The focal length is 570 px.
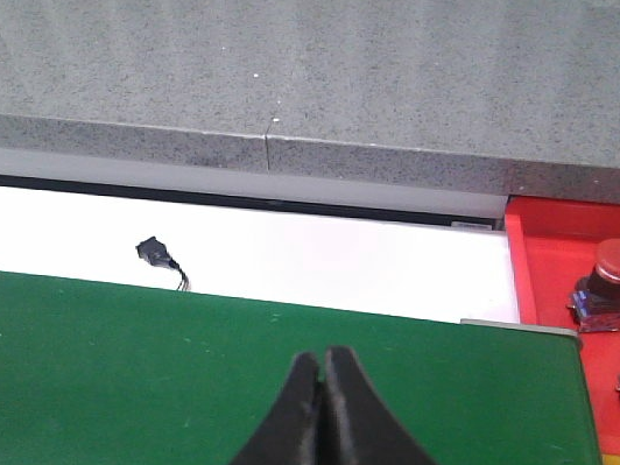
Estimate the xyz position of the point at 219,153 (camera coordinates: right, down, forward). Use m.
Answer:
(-0.083, -0.073, 0.528)

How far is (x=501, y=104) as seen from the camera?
0.550 metres

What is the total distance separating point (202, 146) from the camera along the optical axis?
1.726 ft

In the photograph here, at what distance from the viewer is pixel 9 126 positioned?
1.799 ft

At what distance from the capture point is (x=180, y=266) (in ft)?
1.726

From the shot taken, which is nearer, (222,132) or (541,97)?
(222,132)

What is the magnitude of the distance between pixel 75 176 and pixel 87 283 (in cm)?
22.9

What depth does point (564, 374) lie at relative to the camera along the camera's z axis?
36.1 centimetres

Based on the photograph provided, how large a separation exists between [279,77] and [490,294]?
298 millimetres

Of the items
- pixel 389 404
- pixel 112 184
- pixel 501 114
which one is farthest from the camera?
pixel 112 184

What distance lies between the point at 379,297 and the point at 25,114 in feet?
1.201

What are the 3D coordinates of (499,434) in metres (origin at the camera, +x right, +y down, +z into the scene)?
(0.110, 0.117, 0.333)

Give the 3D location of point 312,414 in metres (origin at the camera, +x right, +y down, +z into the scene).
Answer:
(0.000, 0.027, 0.087)

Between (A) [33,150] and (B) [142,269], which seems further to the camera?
(A) [33,150]

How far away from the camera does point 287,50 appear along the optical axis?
0.636 meters

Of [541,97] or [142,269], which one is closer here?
[142,269]

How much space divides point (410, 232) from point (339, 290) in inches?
4.03

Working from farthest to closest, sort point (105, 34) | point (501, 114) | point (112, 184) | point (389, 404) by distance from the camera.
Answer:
1. point (105, 34)
2. point (112, 184)
3. point (501, 114)
4. point (389, 404)

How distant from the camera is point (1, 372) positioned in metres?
0.366

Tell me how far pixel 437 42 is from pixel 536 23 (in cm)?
13.3

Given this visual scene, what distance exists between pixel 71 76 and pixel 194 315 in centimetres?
33.4

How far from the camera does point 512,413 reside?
0.343 metres

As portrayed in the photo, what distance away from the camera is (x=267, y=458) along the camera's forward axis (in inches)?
2.95
